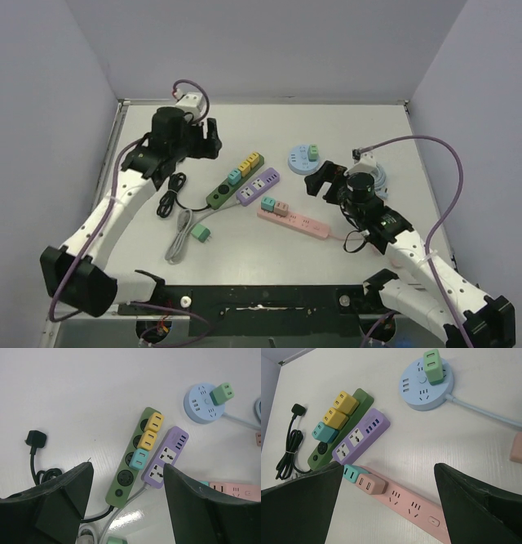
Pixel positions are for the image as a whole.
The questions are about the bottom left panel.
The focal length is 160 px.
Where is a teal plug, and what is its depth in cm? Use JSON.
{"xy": [140, 459], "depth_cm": 32.3}
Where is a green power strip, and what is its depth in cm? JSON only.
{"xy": [122, 483], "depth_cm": 35.6}
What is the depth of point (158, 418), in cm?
34.7
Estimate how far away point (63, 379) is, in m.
0.405
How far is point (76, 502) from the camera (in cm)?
10.7
